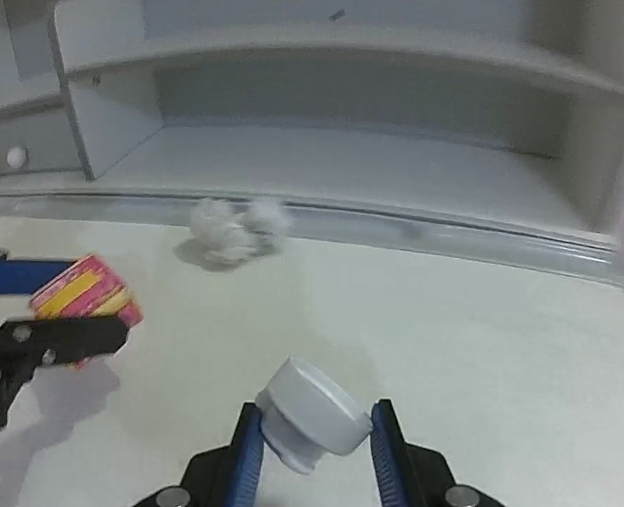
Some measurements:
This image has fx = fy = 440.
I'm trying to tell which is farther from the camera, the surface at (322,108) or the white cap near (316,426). the surface at (322,108)
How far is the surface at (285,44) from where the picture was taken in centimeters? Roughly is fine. 29 cm
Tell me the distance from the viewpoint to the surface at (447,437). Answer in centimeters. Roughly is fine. 17 cm
